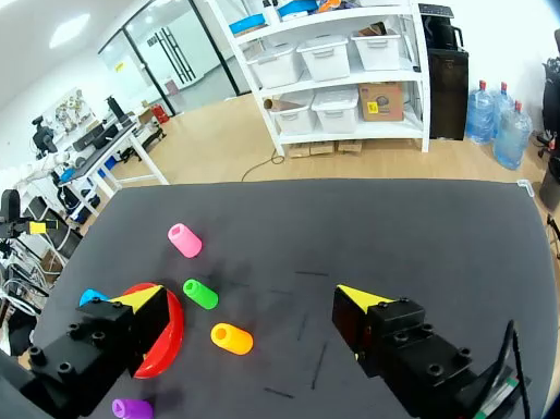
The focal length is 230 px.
Q: How far is the table near (379, 228) to the orange cylinder near (230, 339)? Answer in centimetres. Round it. Spell it out.
A: twenty-five centimetres
Q: What's the z-distance of the table near (379, 228) from the camera? Answer in centimetres. Round it. Spell it out.
A: thirty-one centimetres
Q: Quick check: how far is the point at (418, 51) from the point at (307, 44)? Answer in centimetres. Round it. Spell it out.
A: sixty-seven centimetres
Q: What depth would a depth sensor at the camera report for the orange cylinder near (230, 339)? Answer in centimetres. Round it. Spell it out.
A: twenty-two centimetres
